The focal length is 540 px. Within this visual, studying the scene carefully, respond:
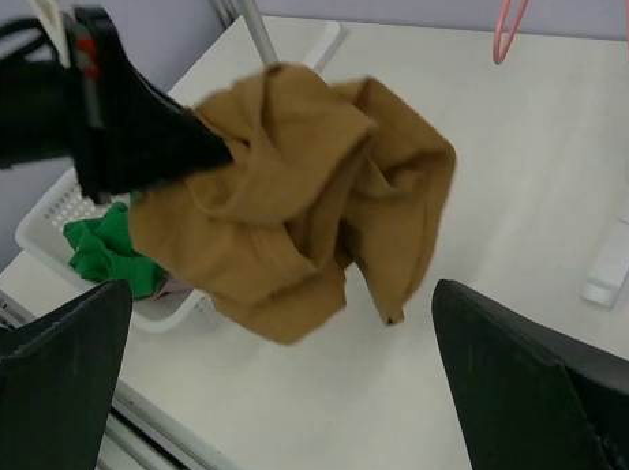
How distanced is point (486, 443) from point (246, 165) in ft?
0.849

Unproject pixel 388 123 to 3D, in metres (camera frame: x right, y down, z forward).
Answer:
(0.048, -0.074, 0.353)

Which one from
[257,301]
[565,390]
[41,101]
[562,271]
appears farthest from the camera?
[562,271]

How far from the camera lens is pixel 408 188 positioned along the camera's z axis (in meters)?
0.368

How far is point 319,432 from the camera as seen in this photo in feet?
1.777

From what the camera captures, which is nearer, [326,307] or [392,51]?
[326,307]

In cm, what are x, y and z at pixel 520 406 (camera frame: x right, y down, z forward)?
(3.7, 3.1, 9.8)

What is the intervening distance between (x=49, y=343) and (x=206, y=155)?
25.2 centimetres

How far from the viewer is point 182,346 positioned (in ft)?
2.137

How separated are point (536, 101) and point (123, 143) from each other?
58.7cm

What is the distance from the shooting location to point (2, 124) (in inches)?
10.37

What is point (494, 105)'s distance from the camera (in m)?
0.727

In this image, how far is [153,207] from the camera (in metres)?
0.346

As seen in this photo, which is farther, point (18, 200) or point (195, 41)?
point (195, 41)

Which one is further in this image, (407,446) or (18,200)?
(18,200)

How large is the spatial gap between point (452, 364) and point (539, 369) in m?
0.047

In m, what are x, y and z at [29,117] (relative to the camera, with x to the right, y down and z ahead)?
(-0.149, -0.061, 0.269)

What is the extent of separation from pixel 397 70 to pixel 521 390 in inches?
31.30

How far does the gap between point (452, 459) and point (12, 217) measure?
0.781 meters

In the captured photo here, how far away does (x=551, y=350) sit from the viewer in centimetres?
9.4

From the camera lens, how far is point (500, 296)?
568mm

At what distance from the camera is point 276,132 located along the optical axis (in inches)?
12.76

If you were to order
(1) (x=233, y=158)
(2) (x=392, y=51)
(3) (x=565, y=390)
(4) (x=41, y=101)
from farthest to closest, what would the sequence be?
(2) (x=392, y=51), (1) (x=233, y=158), (4) (x=41, y=101), (3) (x=565, y=390)
